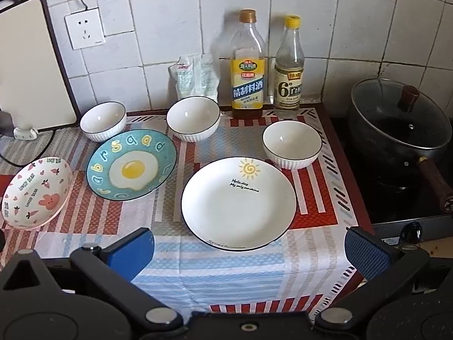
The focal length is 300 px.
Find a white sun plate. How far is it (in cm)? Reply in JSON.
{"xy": [238, 203], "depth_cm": 53.7}
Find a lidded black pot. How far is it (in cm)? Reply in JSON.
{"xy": [399, 126], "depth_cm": 54.2}
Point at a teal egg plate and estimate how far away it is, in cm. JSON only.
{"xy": [132, 164], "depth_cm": 60.0}
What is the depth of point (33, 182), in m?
0.557
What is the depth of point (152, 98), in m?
0.719
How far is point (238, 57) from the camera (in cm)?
60.5
